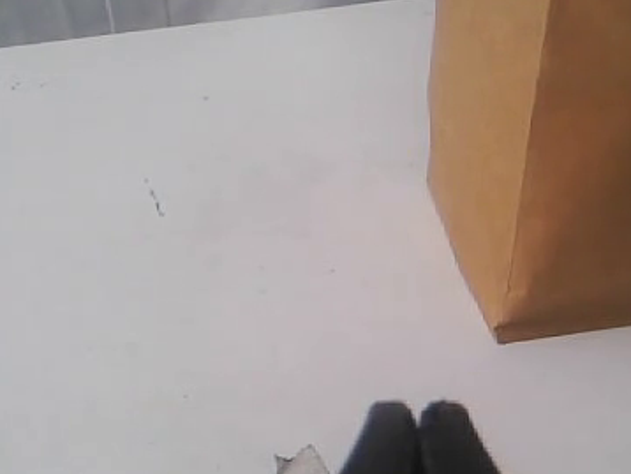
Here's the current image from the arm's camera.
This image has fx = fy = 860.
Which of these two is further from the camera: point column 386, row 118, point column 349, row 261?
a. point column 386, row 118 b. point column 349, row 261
a.
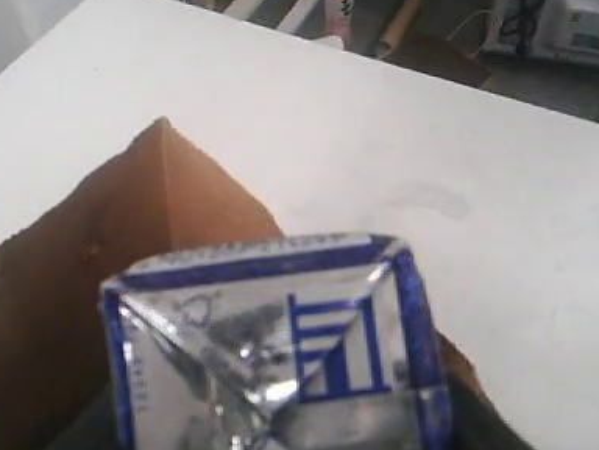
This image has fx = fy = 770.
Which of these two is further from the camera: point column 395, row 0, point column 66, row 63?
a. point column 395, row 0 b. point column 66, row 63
a.
